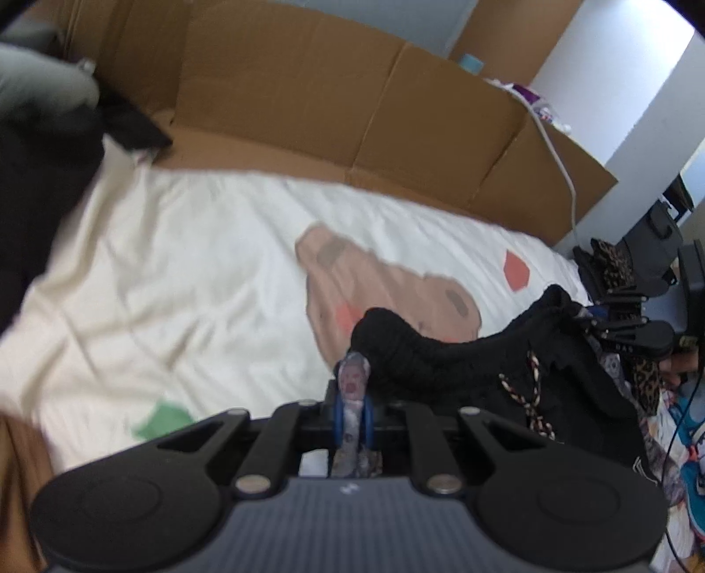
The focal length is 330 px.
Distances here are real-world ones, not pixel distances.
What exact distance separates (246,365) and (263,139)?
0.349 metres

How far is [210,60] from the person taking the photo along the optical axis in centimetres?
30.9

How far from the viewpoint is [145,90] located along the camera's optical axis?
0.326m

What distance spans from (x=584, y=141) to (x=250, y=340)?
0.646 meters

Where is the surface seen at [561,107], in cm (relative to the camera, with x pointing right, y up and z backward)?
(44.5, 42.6, -47.6)

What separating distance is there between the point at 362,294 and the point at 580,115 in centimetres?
59.4

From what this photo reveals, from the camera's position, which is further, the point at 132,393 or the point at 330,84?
the point at 330,84

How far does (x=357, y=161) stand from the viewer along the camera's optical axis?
0.440m

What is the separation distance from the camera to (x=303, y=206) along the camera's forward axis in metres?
0.322

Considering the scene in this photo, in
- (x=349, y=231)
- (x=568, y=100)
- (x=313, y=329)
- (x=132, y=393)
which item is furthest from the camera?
(x=568, y=100)

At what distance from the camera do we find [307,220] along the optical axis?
0.311 m

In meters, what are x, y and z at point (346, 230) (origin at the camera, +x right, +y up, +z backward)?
(-0.003, 0.081, -0.327)

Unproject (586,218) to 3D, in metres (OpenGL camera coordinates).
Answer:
(0.451, 0.173, -0.480)

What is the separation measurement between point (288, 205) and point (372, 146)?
0.191 m

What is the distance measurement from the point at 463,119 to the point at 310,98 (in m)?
0.211

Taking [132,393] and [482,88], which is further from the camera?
[482,88]

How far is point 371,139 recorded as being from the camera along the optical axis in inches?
16.26

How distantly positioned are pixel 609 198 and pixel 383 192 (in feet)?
1.442

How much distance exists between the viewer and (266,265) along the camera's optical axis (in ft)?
0.869

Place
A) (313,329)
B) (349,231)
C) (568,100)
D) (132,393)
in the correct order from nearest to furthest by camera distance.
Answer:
(132,393) < (313,329) < (349,231) < (568,100)

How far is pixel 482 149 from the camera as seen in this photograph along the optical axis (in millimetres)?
409

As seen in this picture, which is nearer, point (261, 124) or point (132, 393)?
point (132, 393)

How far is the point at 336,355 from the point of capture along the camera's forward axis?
24.1 cm
